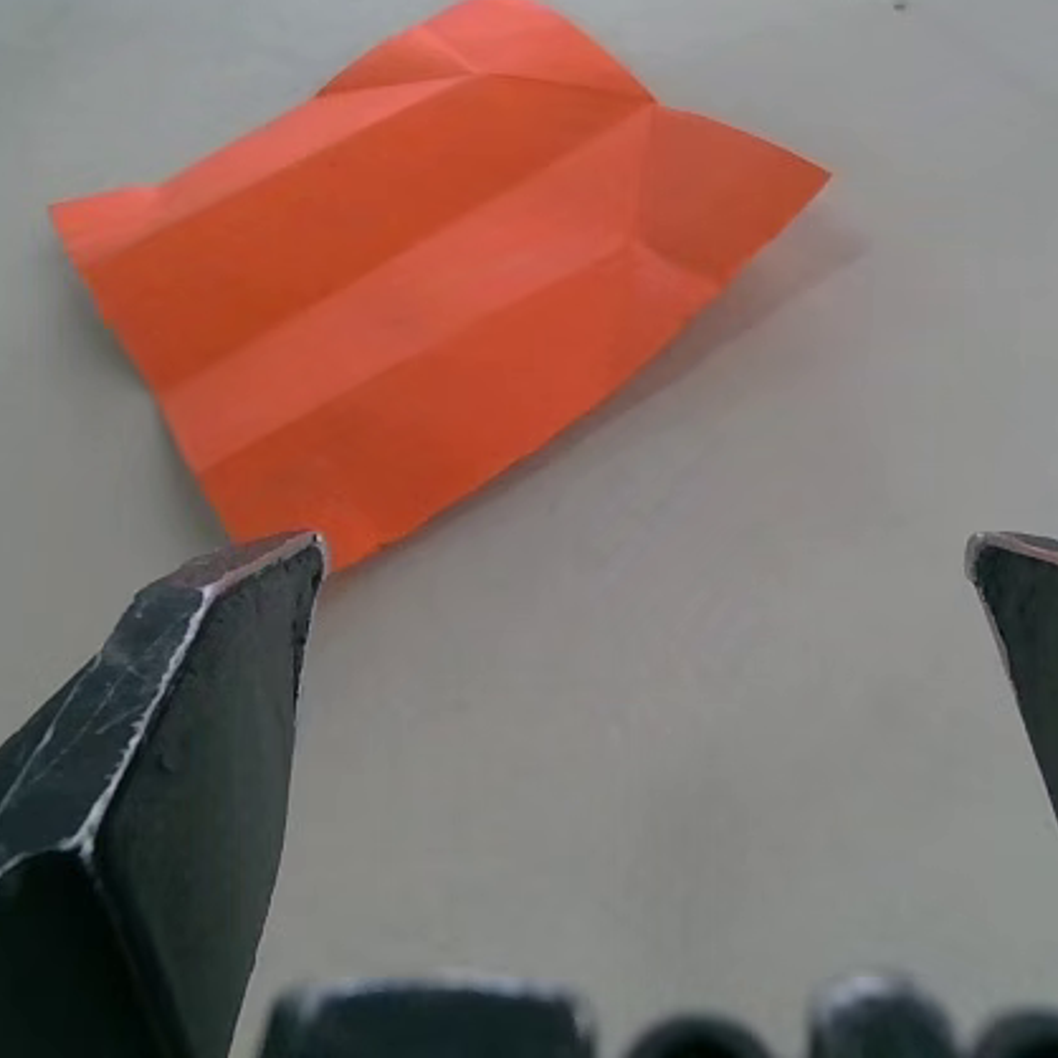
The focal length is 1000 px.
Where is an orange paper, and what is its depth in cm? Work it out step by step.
Position in the image: (406, 279)
Opposite edges: (163, 409), (681, 113)
Span in pixels = sqrt((681 - 163)^2 + (409 - 113)^2) = 597 px
True span: about 13.5 cm
Depth = focal length * true span / span in pixels = 1000 * 13.5 / 597 = 22.6 cm
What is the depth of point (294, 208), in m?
0.23
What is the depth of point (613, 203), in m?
0.23
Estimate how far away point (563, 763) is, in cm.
15.8
